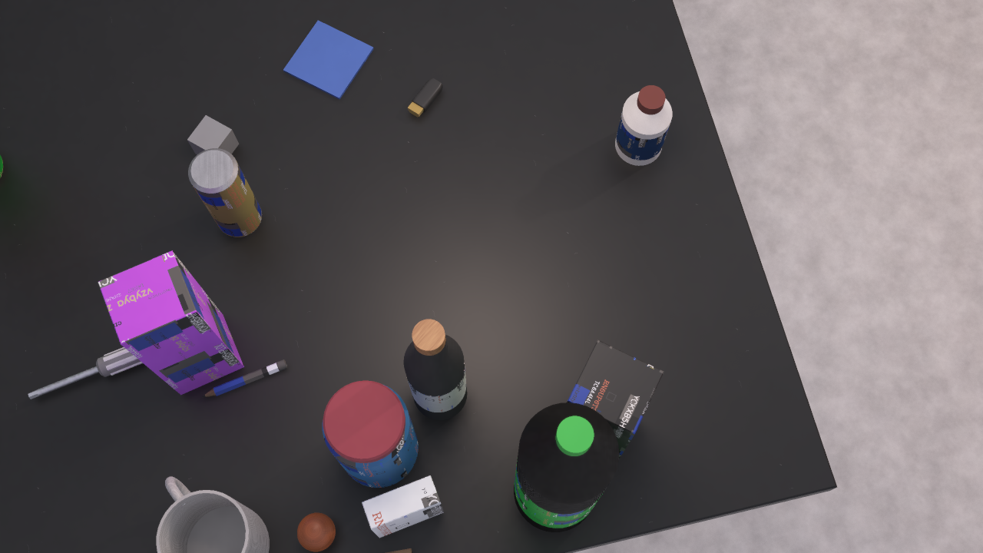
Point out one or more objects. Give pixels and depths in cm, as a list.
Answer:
- mug (209, 524): 113.8 cm
- bottle (564, 465): 88.7 cm

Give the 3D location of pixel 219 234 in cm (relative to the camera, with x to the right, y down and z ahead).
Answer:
(-31.9, -4.9, 125.4)

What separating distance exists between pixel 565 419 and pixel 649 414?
0.339 metres

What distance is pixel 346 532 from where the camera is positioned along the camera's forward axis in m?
1.139

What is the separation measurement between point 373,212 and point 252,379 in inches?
9.48

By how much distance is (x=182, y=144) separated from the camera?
1293mm

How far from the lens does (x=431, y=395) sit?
107.0 centimetres

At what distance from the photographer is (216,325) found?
111.2 cm

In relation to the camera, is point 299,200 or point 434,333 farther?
point 299,200

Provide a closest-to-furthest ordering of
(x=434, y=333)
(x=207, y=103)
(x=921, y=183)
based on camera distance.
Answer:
1. (x=434, y=333)
2. (x=207, y=103)
3. (x=921, y=183)

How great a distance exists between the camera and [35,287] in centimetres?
123.2

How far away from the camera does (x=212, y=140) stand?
4.111 ft

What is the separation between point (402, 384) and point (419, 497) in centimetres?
16.3

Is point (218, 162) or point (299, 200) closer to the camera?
point (218, 162)

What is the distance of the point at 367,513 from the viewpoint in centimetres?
106.3

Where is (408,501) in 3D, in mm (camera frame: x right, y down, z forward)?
(-82, 225, 1066)

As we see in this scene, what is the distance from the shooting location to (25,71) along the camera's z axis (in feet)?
4.353

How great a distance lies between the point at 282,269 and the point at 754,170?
128.3 cm
